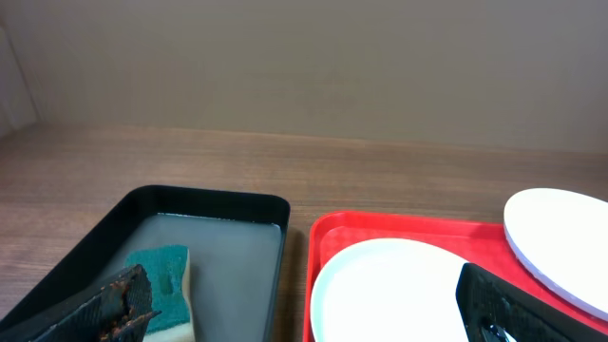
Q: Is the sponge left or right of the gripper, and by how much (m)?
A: left by 0.124 meters
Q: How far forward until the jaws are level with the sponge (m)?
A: 0.140 meters
